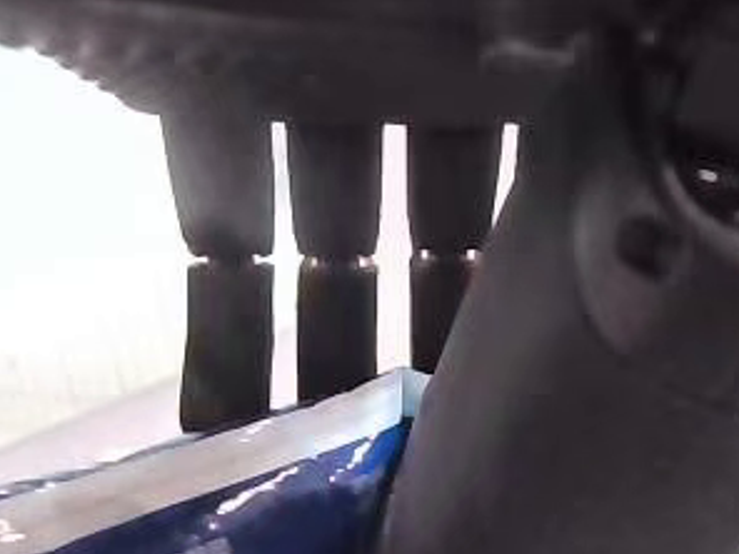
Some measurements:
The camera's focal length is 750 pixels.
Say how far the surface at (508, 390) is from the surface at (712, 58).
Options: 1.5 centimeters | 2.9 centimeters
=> 2.9 centimeters
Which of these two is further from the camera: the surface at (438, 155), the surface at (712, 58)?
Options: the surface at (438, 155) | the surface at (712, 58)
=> the surface at (438, 155)
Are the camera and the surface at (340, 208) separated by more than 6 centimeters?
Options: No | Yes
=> Yes
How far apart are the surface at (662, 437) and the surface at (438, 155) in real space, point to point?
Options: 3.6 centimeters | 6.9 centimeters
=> 6.9 centimeters
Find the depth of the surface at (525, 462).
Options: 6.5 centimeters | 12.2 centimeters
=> 6.5 centimeters
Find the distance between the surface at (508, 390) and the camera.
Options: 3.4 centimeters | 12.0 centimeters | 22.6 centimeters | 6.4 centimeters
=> 6.4 centimeters
